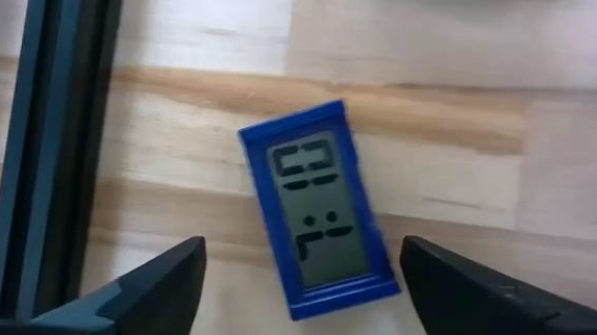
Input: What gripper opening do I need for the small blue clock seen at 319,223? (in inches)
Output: Approx. 1.3 inches.
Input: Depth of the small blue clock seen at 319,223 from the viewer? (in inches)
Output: Approx. 4.2 inches.
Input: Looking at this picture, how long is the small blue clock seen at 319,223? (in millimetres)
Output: Approx. 61 millimetres.
